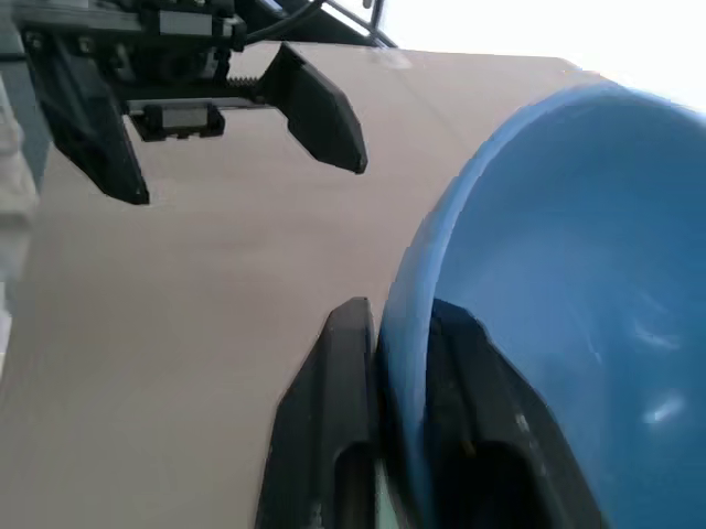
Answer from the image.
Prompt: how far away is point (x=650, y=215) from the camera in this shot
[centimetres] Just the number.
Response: 12.3

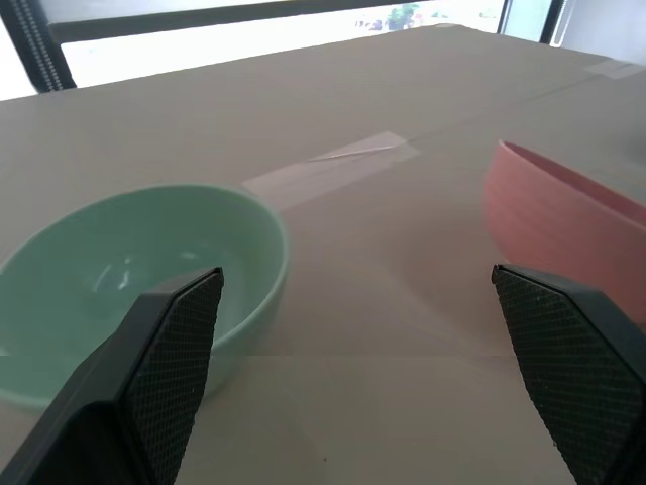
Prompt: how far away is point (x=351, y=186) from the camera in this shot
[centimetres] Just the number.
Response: 34.1

